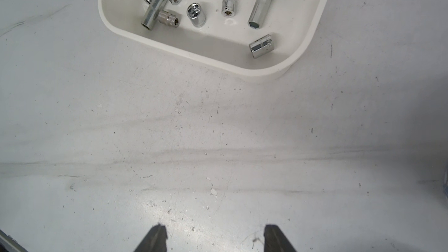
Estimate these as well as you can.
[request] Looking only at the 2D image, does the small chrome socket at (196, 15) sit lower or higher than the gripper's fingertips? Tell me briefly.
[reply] The small chrome socket at (196, 15) is higher in the 2D image.
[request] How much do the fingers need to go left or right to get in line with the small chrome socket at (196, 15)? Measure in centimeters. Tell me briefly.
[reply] Should be 2.6 centimetres to the left.
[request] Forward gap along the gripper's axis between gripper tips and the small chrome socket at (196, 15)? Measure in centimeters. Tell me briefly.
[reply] 22.8 centimetres in the pointing direction.
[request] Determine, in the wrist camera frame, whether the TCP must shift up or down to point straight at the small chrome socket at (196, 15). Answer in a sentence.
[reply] Move up in the image.
